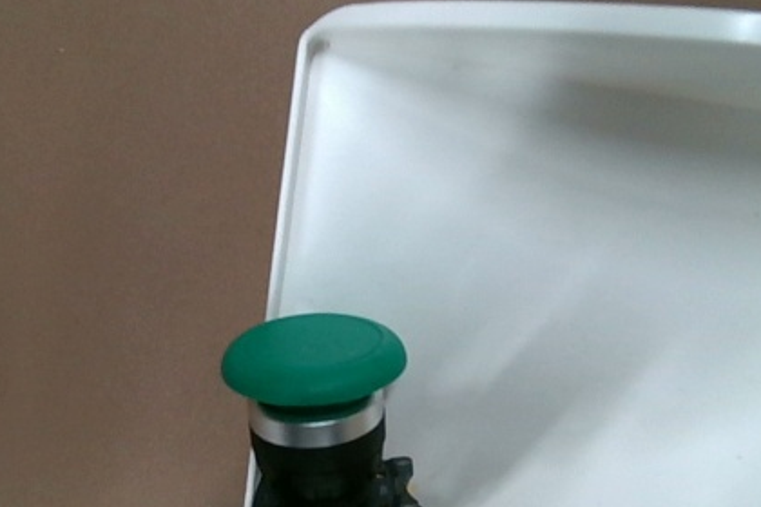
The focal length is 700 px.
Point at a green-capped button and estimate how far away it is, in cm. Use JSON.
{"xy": [308, 361], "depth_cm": 14.3}
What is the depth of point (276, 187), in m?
0.25
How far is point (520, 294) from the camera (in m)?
0.19
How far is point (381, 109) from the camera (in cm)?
16.6
